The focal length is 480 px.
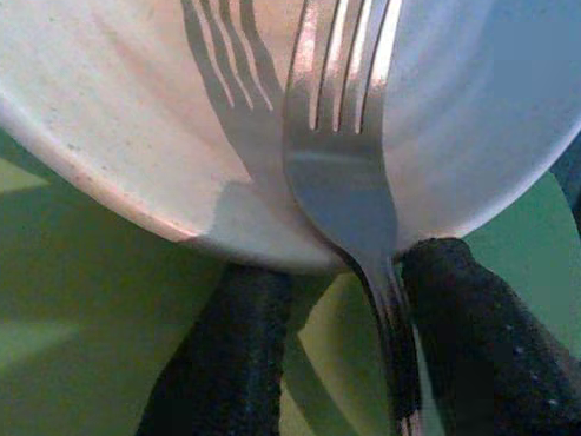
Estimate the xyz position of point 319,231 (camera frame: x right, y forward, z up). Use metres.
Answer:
(0.006, 0.095, -0.003)

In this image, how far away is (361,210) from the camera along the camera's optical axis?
3.97 inches

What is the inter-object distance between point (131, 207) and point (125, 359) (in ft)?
0.122

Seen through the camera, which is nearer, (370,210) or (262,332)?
(262,332)

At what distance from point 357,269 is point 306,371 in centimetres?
2.6

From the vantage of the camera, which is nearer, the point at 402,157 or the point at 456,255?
the point at 456,255

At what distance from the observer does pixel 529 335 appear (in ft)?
0.216

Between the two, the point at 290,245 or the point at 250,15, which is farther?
the point at 250,15

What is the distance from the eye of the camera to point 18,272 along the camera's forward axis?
0.305 feet

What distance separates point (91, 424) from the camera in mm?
86

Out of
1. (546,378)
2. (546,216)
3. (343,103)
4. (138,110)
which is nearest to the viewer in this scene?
(546,378)

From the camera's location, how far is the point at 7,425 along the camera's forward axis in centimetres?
8.3

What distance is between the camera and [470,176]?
11.4 cm

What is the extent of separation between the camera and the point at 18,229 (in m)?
0.096

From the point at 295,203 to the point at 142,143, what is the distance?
1.30 inches

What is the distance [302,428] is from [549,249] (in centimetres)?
9.6

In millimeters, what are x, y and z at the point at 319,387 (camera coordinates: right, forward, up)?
(6, 102, -36)

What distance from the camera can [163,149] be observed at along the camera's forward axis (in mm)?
84

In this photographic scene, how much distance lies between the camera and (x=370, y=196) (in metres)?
0.105

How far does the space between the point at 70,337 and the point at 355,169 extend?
0.067 metres

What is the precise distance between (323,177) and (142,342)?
50 millimetres

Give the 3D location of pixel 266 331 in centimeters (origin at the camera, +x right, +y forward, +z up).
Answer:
(-0.4, 7.1, -1.7)

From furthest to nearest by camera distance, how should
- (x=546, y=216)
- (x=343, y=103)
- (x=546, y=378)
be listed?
1. (x=546, y=216)
2. (x=343, y=103)
3. (x=546, y=378)
